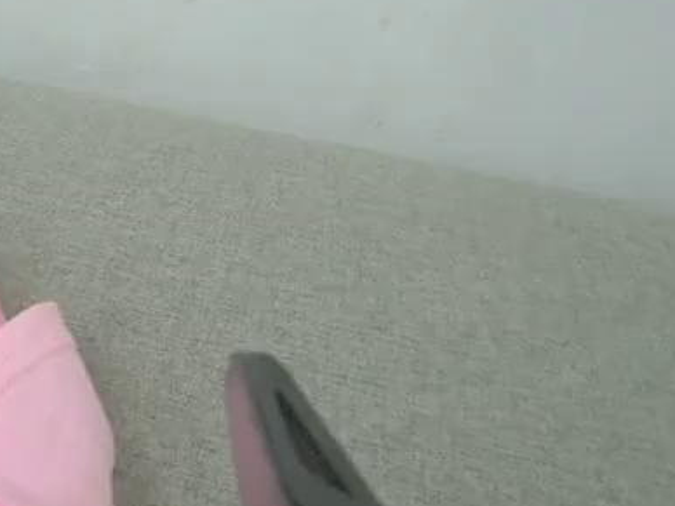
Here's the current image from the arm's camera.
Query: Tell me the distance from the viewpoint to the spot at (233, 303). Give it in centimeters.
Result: 29.3 centimeters
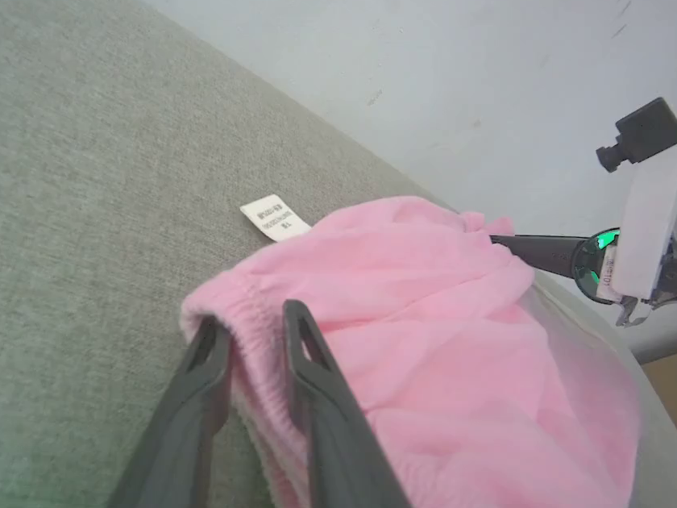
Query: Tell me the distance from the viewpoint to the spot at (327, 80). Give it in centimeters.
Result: 44.2 centimeters
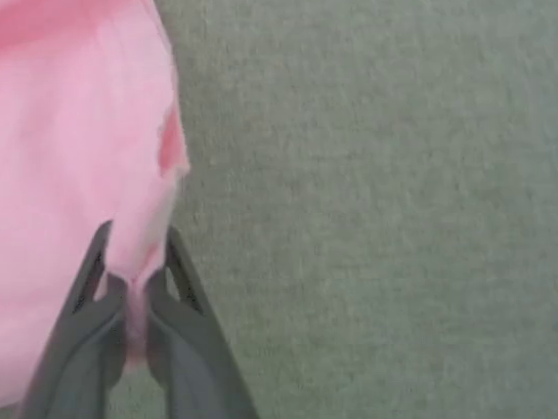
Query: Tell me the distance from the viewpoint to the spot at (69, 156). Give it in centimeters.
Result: 14.0 centimeters
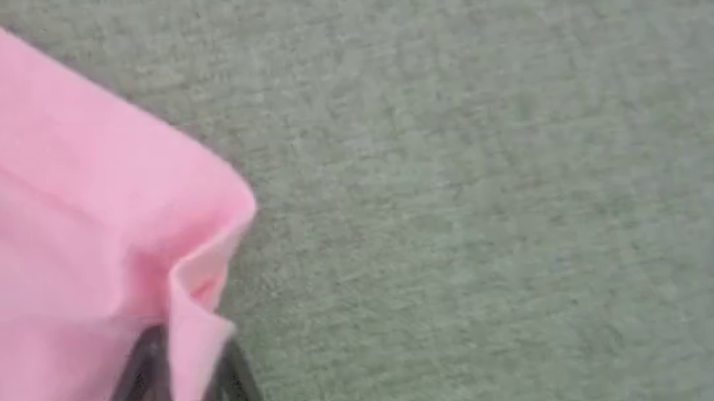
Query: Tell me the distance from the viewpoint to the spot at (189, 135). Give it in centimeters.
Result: 10.2 centimeters
